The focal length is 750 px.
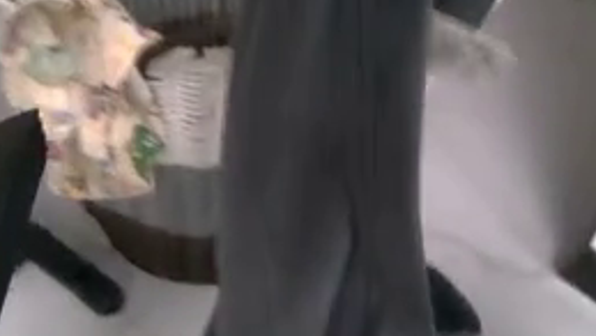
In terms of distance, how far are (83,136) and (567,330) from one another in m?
0.72

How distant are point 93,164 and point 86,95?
59 mm

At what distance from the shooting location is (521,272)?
103.4 cm

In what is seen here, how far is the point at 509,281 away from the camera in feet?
3.35

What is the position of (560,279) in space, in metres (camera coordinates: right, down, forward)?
(0.358, 0.153, 1.038)

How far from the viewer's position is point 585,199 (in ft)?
3.65

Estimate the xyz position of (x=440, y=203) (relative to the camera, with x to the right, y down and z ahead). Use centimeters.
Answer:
(20.2, 5.1, 107.3)

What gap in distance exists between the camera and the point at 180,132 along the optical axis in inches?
25.08

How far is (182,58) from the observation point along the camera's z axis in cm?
57.0

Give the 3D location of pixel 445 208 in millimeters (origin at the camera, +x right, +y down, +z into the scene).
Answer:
(207, 57, 1070)

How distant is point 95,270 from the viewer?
3.035 ft

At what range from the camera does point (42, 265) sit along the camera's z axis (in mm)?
922

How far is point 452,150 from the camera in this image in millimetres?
1127

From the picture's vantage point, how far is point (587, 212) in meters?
1.10
